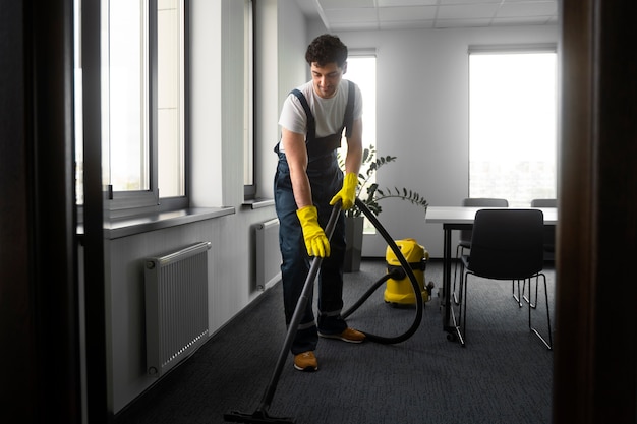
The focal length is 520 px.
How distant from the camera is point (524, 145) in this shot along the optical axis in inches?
193

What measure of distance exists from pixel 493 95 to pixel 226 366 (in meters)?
3.86

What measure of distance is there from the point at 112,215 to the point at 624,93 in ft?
5.57

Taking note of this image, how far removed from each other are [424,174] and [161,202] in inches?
124

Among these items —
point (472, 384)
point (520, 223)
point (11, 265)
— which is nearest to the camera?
point (11, 265)

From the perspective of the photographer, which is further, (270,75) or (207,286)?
(270,75)

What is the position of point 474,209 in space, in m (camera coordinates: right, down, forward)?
(0.94, -0.01, 3.16)

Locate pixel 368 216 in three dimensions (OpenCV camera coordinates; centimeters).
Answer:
(21, 2, 217)

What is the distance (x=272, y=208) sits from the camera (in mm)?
3689

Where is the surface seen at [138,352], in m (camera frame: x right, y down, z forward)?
(-0.61, 0.48, 1.79)

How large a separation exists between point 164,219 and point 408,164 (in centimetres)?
340

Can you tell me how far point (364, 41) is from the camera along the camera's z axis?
4.96m

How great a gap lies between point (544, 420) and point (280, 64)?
2932mm

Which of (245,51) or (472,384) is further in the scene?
(245,51)

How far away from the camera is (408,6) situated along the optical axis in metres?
4.37

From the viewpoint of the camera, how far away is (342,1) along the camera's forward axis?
4.19 m

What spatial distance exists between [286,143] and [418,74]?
320 cm

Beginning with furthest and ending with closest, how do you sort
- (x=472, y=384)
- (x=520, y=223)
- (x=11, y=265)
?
(x=520, y=223)
(x=472, y=384)
(x=11, y=265)

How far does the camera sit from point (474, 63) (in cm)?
493

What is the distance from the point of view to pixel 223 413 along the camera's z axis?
1.68 meters

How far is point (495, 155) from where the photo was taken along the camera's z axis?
4.93 metres

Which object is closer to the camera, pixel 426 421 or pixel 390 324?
pixel 426 421

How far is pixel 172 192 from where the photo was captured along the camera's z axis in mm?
2518
